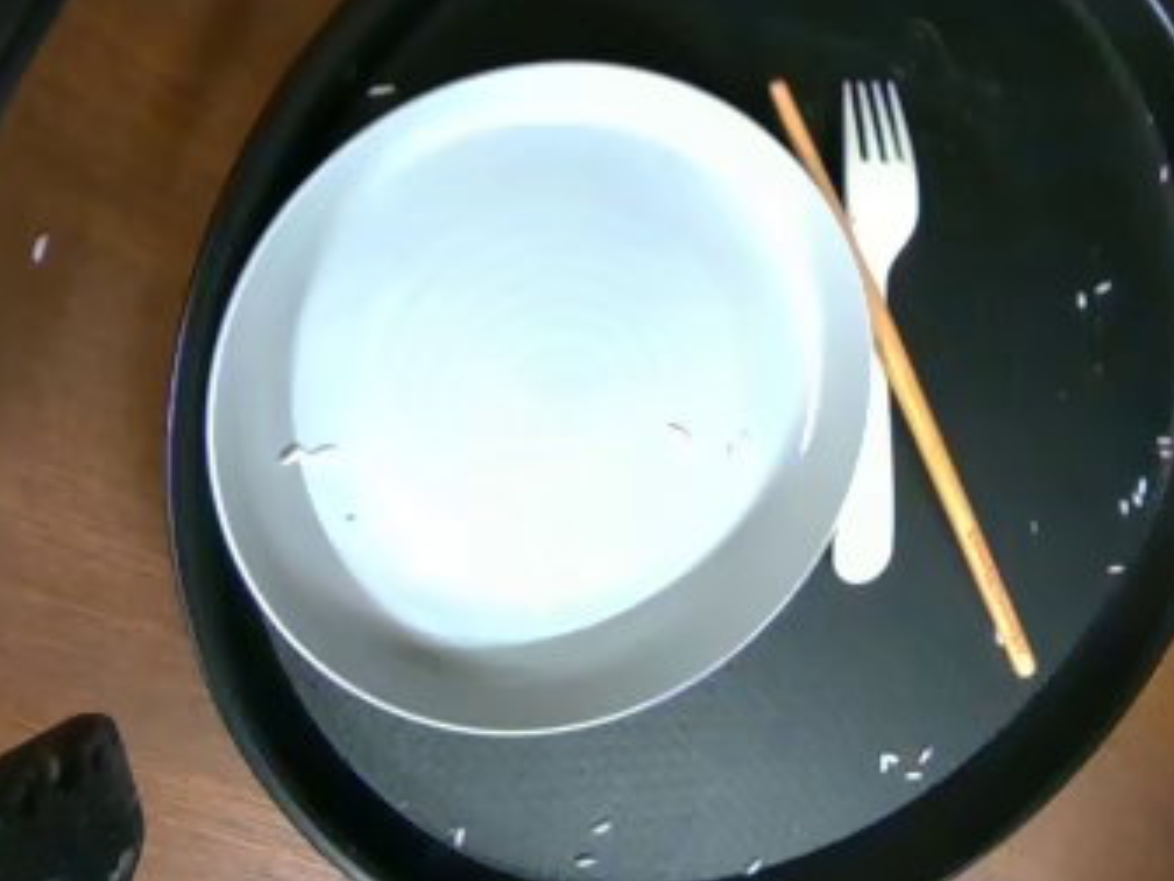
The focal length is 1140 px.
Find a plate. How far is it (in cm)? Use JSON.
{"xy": [539, 372], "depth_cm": 32.2}
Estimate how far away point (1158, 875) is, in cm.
49.5
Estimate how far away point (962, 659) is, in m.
0.414
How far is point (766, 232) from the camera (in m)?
0.336
